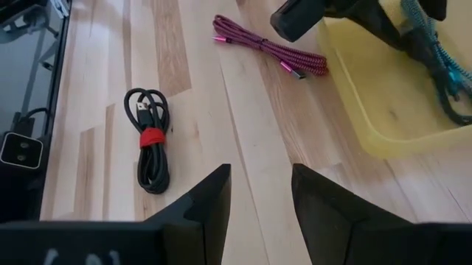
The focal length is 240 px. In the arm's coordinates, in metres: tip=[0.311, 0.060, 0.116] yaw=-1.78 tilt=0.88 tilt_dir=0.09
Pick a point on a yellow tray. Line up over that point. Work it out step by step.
Yellow tray: at (403, 126)
Where the gripper would land: (296, 211)
Error right in the picture ≈ 0.102 m
Error up in the picture ≈ 0.068 m
Picture right, in the arm's axes = (cos(yaw), sin(yaw)) = (cos(-1.78), sin(-1.78)) = (-0.208, -0.978)
Picture up, in the arm's axes = (-sin(yaw), cos(yaw)) = (0.978, -0.208)
Move = error right × picture right + error up × picture up = 0.102 × (-0.208, -0.978) + 0.068 × (0.978, -0.208) = (0.045, -0.114) m
New position = tip + move = (0.311, 0.060) + (0.045, -0.114) = (0.356, -0.054) m
Distance to move = √(0.045² + (-0.114)²) = 0.123 m
Lined up already (within 0.02 m)? 0.123 ≥ 0.02, so no
